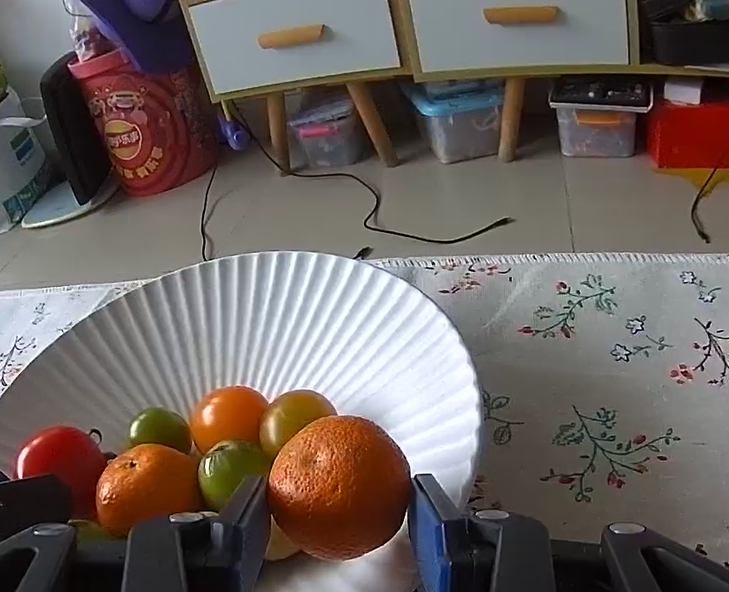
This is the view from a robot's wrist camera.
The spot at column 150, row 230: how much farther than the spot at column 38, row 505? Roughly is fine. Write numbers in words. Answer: One hundred one centimetres.
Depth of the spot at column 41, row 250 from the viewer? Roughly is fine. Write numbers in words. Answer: One hundred twenty-four centimetres.
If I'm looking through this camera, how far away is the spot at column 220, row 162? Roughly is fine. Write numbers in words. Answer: One hundred thirty-three centimetres.
